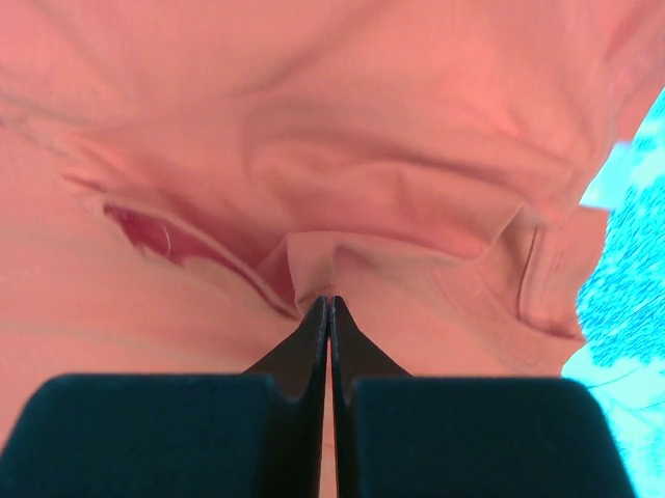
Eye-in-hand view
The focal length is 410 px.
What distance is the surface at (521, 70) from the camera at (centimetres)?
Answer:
Looks like 15.2 centimetres.
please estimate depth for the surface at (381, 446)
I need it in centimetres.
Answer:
Roughly 3.1 centimetres from the viewpoint.
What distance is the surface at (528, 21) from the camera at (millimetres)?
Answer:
It's about 147 millimetres away.
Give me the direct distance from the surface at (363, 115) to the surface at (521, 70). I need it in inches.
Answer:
2.4 inches or so.
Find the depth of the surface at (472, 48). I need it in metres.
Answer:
Depth: 0.152 metres.
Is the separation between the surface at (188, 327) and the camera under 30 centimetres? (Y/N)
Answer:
Y.
